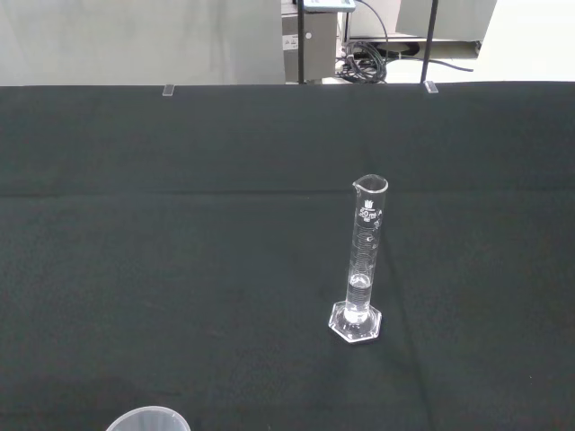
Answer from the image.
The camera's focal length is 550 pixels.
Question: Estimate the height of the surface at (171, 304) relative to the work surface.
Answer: Around 0 cm.

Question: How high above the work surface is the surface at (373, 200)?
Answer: Around 19 cm.

